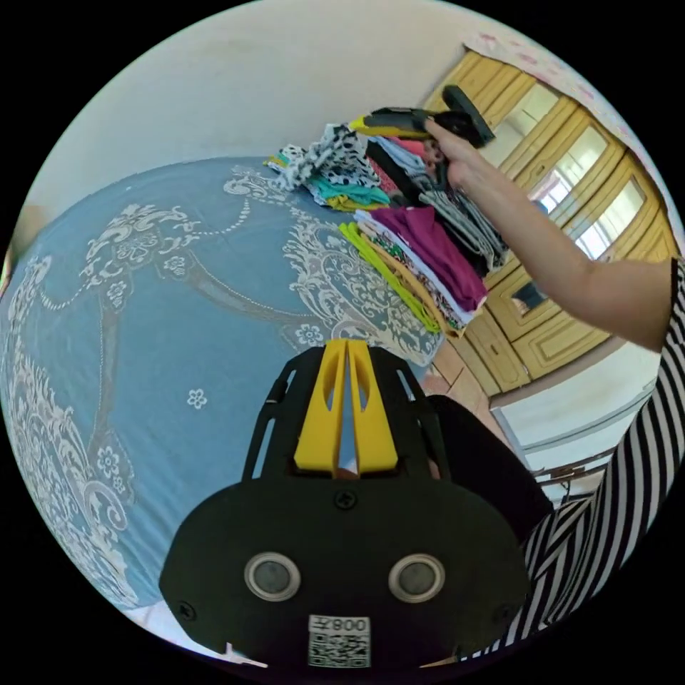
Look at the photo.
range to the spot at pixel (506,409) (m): 0.976
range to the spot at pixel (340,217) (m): 0.428
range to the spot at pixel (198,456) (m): 0.136
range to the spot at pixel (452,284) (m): 0.317
